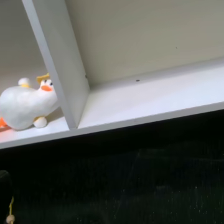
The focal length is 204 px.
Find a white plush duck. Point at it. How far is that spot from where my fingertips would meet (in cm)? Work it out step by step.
Where the fingertips would meet: pixel (109, 176), depth ≈ 9.9 cm
White plush duck: pixel (23, 108), depth ≈ 33.5 cm
Forward = object depth - fingertip depth = 33.5 - 9.9 = 23.6 cm
Right of the fingertips ≈ -14.1 cm
Down from the fingertips ≈ -4.0 cm
Distance = √(forward² + right² + down²) = √(23.6² + (-14.1)² + (-4.0)²) = 27.8 cm
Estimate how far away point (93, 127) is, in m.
0.316
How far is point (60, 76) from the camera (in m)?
0.289
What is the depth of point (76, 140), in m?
0.450
